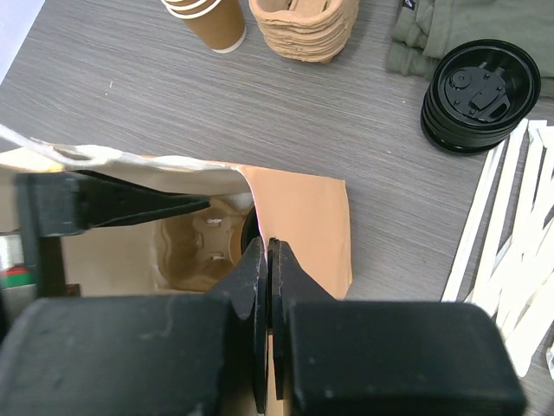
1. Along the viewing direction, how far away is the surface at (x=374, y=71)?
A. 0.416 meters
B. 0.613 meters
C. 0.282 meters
A. 0.416 meters
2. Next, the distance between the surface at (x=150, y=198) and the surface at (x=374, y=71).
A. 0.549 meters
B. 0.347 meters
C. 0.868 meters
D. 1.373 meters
B. 0.347 meters
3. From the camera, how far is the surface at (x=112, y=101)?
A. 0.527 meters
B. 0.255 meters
A. 0.527 meters
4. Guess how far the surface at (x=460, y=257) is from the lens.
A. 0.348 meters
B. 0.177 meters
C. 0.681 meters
A. 0.348 meters
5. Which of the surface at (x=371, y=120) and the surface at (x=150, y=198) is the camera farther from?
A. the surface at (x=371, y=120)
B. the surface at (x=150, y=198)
A. the surface at (x=371, y=120)
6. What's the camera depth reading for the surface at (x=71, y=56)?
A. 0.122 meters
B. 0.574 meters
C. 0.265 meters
B. 0.574 meters
